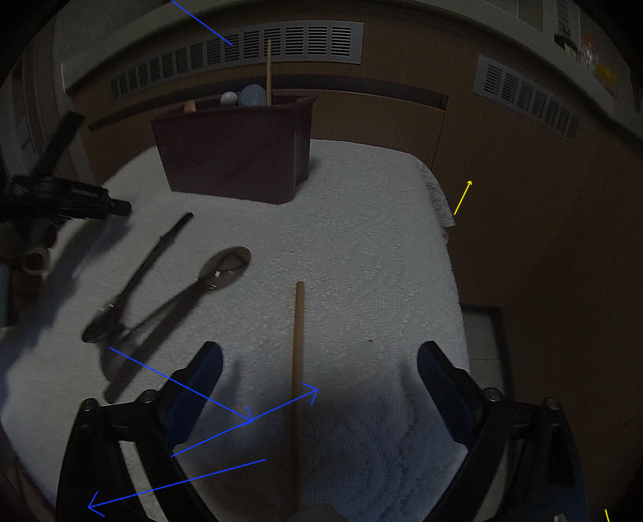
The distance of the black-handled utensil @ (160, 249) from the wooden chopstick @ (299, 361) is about 0.165 meters.
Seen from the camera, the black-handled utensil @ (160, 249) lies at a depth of 0.197 meters.
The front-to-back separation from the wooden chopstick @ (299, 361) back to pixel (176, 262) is 0.050 meters.
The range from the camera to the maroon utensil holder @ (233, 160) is 0.221 meters.
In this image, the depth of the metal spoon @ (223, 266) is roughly 0.189 meters.
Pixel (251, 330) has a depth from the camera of 0.156 meters.
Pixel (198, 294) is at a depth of 0.168 meters.
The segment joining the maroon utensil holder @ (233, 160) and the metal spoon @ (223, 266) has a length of 0.113 meters.
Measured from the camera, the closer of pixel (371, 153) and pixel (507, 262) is pixel (371, 153).
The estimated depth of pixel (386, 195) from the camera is 0.271 meters.
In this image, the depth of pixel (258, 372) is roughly 0.137 meters.
